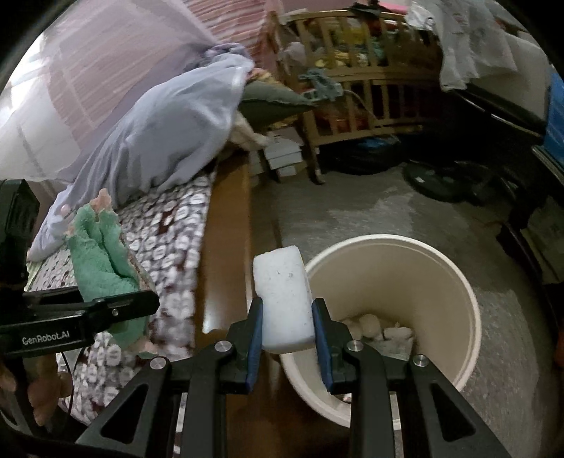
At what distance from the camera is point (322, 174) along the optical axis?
1.048 metres

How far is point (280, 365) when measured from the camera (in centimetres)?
21.5

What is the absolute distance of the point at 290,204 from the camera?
38.31 inches

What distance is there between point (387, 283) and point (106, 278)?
0.392 meters

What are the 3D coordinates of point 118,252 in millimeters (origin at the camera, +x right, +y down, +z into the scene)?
(-119, 2, 123)

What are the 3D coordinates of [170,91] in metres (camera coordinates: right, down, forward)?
(-0.203, -0.285, 0.272)

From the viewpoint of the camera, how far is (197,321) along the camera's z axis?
0.196 meters

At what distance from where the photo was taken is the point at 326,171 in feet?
3.472

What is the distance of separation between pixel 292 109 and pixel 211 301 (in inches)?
15.78

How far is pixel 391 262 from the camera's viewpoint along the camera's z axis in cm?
31.9

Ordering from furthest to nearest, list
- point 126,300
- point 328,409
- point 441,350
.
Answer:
point 441,350 → point 328,409 → point 126,300

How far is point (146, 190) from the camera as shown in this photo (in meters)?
0.422

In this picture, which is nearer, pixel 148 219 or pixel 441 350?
pixel 441 350

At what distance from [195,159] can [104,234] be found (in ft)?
0.870

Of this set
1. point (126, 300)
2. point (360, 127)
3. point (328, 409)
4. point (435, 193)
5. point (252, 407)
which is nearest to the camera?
point (126, 300)

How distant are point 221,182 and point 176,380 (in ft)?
1.166

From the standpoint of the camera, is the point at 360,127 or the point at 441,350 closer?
the point at 441,350

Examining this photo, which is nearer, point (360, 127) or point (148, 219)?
point (148, 219)

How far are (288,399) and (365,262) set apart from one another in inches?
9.19

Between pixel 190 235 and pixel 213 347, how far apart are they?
22.0cm

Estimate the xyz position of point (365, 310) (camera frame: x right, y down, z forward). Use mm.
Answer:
(165, 122, 409)

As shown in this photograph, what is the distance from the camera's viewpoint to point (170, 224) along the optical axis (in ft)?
1.033

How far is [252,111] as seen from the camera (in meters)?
0.355
